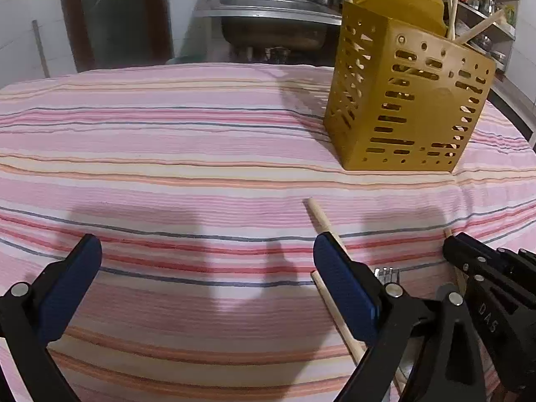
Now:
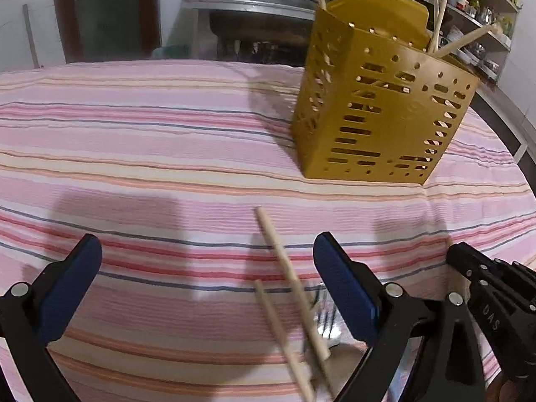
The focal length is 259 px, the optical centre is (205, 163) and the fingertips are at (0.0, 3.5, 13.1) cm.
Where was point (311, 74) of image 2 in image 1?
[344, 67]
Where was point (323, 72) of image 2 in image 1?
[357, 64]
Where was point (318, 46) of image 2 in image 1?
[349, 39]
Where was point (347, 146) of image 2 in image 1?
[385, 135]
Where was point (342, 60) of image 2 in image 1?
[377, 49]
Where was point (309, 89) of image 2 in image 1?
[342, 82]
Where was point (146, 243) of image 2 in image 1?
[182, 241]
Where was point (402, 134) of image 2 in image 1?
[433, 121]
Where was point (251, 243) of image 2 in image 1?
[297, 235]
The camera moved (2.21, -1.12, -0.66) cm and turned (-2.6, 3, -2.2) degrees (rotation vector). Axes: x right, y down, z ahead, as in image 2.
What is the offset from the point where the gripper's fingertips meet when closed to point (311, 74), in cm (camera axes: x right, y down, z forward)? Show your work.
Same point in image 1: (344, 67)
Lens distortion: too large to triangulate
Estimated depth ≈ 19.8 cm
Right of the camera ≈ 9.0 cm
Down from the camera ≈ -7.5 cm
Offset = (right, down, depth) - fingertips = (9.0, -7.5, 19.8) - (0.0, 3.5, 13.1) = (9.0, -11.0, 6.7) cm
Would closing now pinch that exact spot? no
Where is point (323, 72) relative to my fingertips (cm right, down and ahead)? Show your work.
Same point in image 1: (357, 64)
Lens distortion: too large to triangulate
Estimated depth ≈ 17.3 cm
Right of the camera ≈ 8.9 cm
Down from the camera ≈ -6.9 cm
Offset = (right, down, depth) - fingertips = (8.9, -6.9, 17.3) - (0.0, 3.5, 13.1) = (8.9, -10.4, 4.2) cm
Would closing now pinch that exact spot? no
